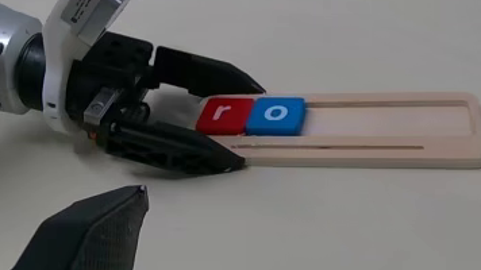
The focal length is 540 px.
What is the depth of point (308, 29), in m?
0.427
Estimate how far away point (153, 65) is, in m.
0.336
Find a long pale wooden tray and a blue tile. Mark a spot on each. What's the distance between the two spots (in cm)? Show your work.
Long pale wooden tray: pixel (415, 128), depth ≈ 30.5 cm
Blue tile: pixel (277, 118), depth ≈ 31.5 cm
Gap across the image ≈ 7.9 cm
Depth gap = 31.5 − 30.5 = 1.0 cm
Distance = √(gap across the image² + depth gap²) = √(7.9² + 1.0²) = 8.0 cm
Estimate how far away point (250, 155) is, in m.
0.302
